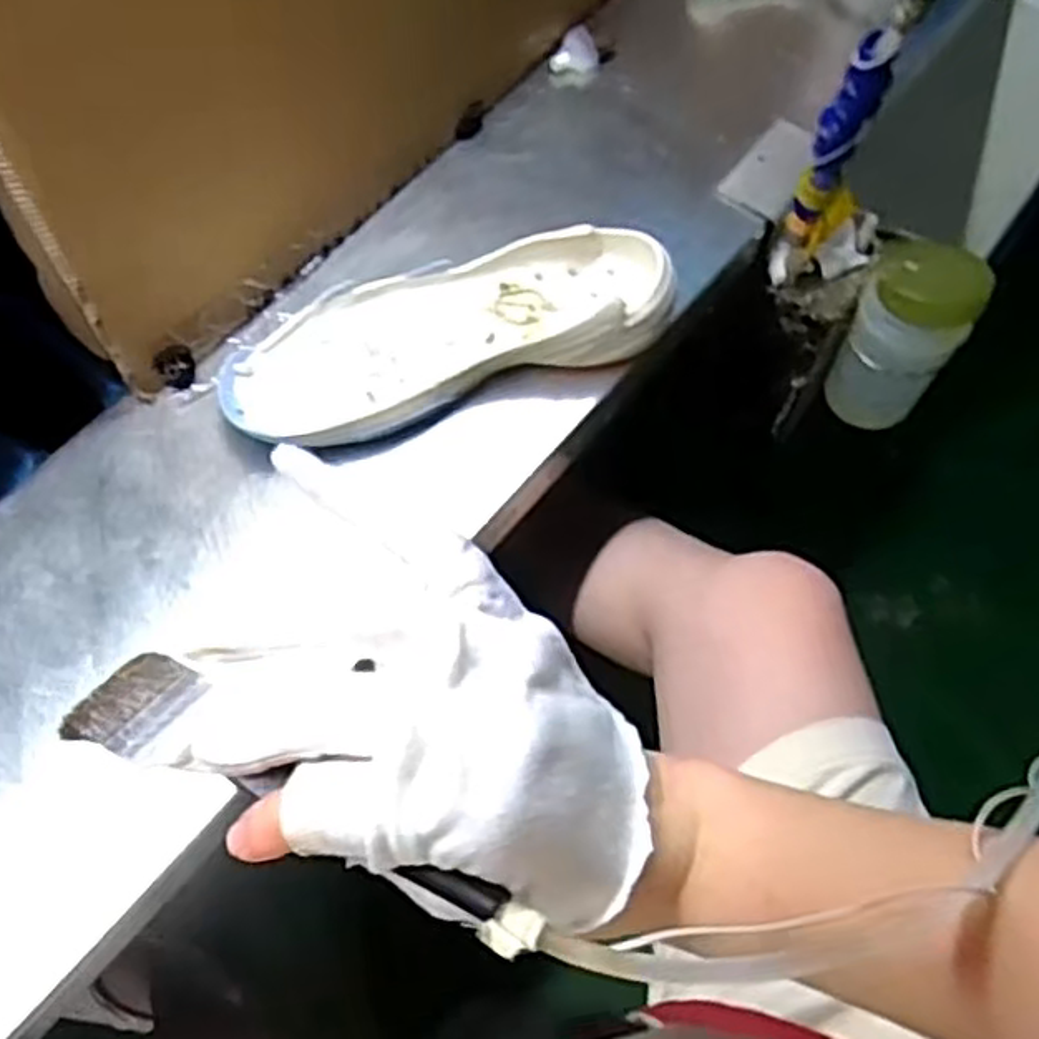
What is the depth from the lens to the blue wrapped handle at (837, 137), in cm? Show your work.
Edges: (887, 25), (796, 246)
Real size parallel to the image plane ≈ 14.5 cm
Apparent size = √((887 - 796)² + (246 - 25)²) = 239 px
Focal length ≈ 990 px
Distance = focal length · real size / apparent size = 990 · 14.5 / 239 = 60.1 cm
